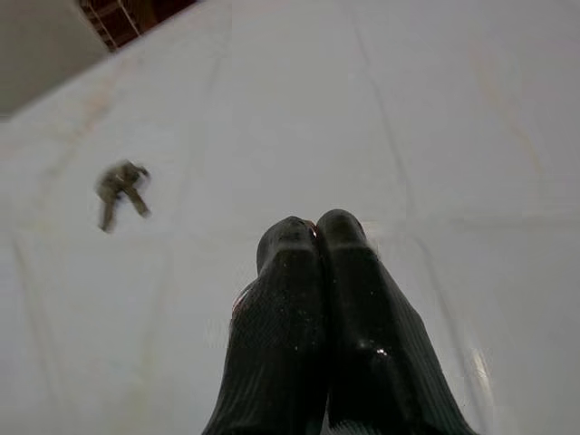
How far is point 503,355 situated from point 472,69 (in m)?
0.148

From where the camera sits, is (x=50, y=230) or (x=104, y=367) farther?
(x=50, y=230)

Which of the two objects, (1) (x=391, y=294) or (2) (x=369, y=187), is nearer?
(1) (x=391, y=294)

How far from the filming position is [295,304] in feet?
0.201

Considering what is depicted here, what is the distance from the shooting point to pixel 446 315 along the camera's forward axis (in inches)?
4.32

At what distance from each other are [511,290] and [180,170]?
0.539 ft

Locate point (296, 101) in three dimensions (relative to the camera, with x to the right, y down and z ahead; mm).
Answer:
(3, -68, 215)

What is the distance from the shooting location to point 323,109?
7.94 inches

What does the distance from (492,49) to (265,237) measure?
0.174 metres

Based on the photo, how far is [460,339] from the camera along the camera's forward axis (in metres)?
0.104

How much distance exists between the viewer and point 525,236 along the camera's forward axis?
0.392 feet

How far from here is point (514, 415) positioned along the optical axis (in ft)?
0.295

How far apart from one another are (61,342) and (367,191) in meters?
0.141

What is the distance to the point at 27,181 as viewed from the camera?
0.252m

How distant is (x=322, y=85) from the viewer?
218 mm

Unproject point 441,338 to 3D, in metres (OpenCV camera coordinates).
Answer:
(0.043, 0.035, 0.106)

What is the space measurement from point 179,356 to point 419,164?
0.393 ft

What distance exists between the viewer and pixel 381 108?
7.39 inches

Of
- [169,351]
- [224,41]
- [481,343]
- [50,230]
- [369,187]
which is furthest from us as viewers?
[224,41]

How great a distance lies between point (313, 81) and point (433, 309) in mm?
161

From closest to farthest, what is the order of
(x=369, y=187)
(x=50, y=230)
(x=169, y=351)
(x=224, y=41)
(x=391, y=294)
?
(x=391, y=294), (x=169, y=351), (x=369, y=187), (x=50, y=230), (x=224, y=41)

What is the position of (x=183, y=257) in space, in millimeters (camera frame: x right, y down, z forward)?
(-47, 18, 160)

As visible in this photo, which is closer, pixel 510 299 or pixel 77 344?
pixel 510 299
